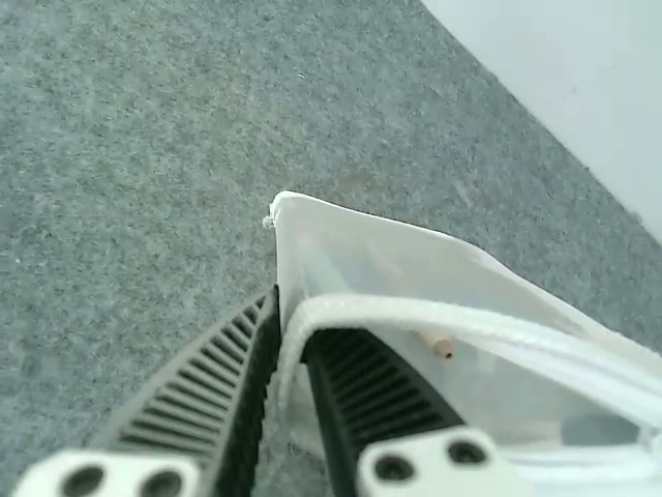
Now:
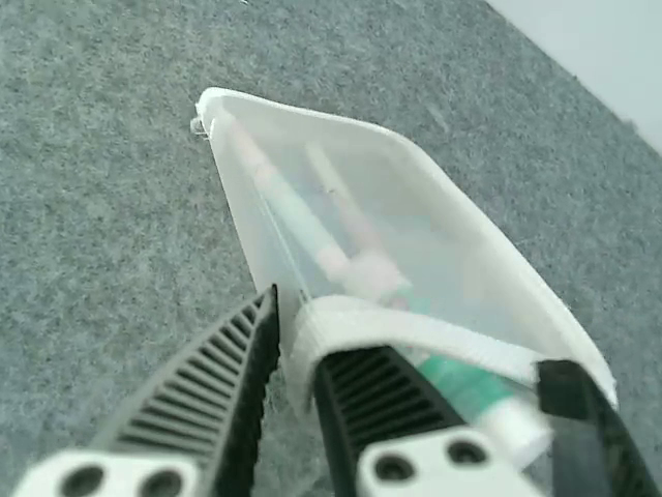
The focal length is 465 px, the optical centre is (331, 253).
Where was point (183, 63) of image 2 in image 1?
[243, 125]
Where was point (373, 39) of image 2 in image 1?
[410, 118]
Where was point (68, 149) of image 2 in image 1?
[137, 191]
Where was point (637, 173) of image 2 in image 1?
[640, 261]
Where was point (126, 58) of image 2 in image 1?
[196, 115]
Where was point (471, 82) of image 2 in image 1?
[494, 164]
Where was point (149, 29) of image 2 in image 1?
[218, 93]
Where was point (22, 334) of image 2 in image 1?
[74, 355]
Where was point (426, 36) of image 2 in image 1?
[457, 120]
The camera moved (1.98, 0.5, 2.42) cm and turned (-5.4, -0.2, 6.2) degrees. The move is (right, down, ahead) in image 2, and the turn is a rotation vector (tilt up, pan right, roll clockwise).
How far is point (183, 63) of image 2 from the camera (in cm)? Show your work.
Match in image 1: (243, 125)
Lens distortion: small
Without the rotation = (243, 125) rotated by (5.4, 0.2, -6.2) degrees = (226, 87)
Shift in x = 226 - 183 = 43 px
Pixels from centre = 226 - 331 = -105 px
Depth = (focal length × move right - pixels from centre × move ahead) / shift = (465 × 1.98 - (-105) × 2.42) / 43 = (920.7 - (-254.1)) / 43 = 1174.8 / 43 = 27.3 cm
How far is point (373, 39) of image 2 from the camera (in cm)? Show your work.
Match in image 1: (410, 118)
Lens distortion: small
Without the rotation = (410, 118) rotated by (5.4, 0.2, -6.2) degrees = (396, 61)
Shift in x = 396 - 373 = 23 px
Pixels from centre = 396 - 331 = 65 px
Depth = (focal length × move right - pixels from centre × move ahead) / shift = (465 × 1.98 - 65 × 2.42) / 23 = (920.7 - 157.3) / 23 = 763.4 / 23 = 33.2 cm
